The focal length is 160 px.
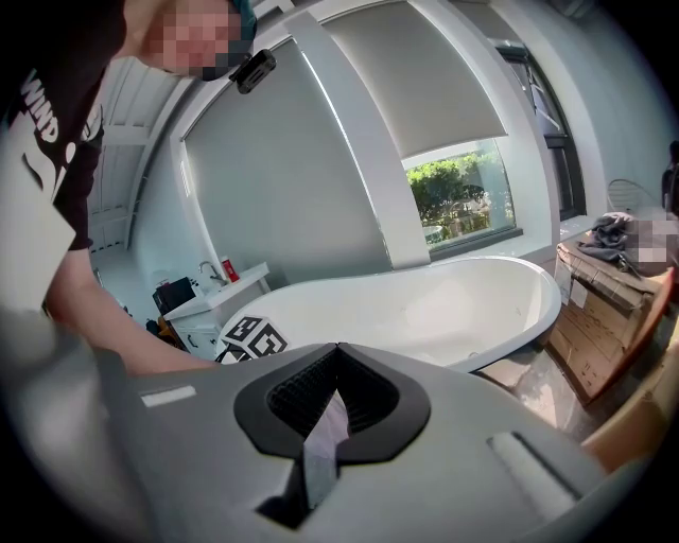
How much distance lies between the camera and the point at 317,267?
114.3 cm

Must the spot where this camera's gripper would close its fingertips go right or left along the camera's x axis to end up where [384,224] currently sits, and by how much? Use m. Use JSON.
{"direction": "right", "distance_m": 0.224}

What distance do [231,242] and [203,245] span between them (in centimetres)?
37.6

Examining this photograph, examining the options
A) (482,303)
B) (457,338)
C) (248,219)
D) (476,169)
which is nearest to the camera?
(482,303)

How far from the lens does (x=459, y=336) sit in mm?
684

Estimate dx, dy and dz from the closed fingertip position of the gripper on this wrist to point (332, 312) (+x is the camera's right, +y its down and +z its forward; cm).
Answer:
(-4.3, 21.0, 78.9)

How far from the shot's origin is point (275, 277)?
1280 millimetres

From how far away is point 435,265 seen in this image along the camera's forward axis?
731 millimetres

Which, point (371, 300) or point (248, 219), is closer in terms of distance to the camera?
point (371, 300)

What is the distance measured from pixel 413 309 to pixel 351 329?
1.182ft

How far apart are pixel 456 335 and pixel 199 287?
2085 mm

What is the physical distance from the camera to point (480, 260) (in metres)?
0.62

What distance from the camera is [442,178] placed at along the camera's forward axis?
0.91m

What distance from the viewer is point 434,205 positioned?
98.5 centimetres

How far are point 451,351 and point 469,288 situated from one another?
326mm

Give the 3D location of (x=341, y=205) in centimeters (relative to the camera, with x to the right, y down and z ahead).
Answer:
(-0.2, -37.8, 96.0)

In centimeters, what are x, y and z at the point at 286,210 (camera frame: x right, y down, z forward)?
(-38.0, -39.0, 106.0)

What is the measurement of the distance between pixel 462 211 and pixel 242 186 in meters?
1.66

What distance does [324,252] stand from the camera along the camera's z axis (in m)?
1.09

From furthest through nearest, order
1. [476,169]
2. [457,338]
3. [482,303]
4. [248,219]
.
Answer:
[248,219]
[476,169]
[457,338]
[482,303]

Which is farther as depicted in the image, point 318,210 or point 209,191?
point 209,191

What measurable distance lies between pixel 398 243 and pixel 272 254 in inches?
36.95

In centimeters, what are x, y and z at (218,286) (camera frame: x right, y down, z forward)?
(-106.2, 17.9, 118.3)

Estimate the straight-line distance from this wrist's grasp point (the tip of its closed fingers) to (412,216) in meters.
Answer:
0.78

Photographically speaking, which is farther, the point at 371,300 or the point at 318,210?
the point at 318,210

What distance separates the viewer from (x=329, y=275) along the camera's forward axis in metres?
1.14

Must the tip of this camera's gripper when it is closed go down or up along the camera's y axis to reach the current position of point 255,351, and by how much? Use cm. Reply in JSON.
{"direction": "down", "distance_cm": 6.7}
